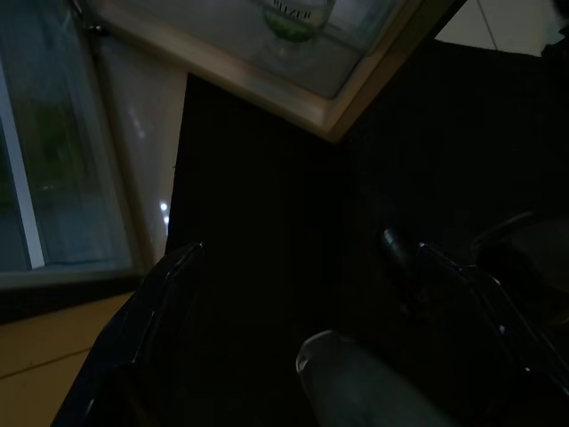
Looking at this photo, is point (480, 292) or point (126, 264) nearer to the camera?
point (480, 292)

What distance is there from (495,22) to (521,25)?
70 millimetres

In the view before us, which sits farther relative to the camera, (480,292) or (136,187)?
(136,187)

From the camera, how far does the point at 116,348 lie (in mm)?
67

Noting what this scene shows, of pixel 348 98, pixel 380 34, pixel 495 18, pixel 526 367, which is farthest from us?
pixel 495 18

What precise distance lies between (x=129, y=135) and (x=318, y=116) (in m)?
0.389

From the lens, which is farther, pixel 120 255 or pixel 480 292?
pixel 120 255

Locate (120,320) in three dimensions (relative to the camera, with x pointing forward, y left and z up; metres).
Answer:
(0.074, 0.034, -0.022)

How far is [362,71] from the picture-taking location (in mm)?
487

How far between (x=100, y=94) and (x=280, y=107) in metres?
0.325

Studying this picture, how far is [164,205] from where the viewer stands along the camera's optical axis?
722mm

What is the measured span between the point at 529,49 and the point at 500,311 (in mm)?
1081

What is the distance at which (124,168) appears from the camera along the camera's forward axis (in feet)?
2.313

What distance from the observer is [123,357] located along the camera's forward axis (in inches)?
2.55

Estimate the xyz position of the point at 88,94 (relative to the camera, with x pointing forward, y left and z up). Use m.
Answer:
(0.616, 0.340, 0.203)

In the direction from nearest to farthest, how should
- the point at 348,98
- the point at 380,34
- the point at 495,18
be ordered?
1. the point at 380,34
2. the point at 348,98
3. the point at 495,18

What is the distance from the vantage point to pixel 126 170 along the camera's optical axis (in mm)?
707

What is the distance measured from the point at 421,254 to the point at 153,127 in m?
0.751

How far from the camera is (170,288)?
0.263 ft

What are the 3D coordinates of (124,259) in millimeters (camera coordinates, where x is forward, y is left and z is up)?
(589, 266, -75)

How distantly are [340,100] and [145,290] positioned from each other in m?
0.559

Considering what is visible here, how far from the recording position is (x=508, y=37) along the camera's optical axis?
35.16 inches

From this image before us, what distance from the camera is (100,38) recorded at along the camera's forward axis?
723 mm
